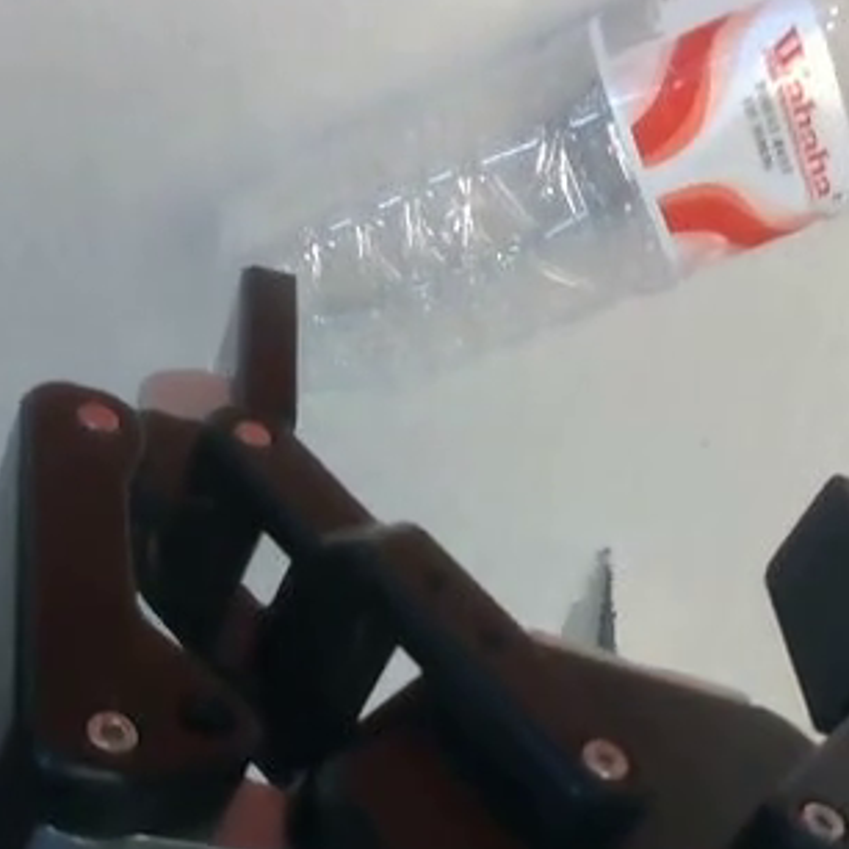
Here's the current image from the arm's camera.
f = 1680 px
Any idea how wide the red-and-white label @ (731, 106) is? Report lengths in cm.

Maybe 4.9cm.

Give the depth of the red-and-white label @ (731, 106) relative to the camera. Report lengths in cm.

It's 38.4cm away.

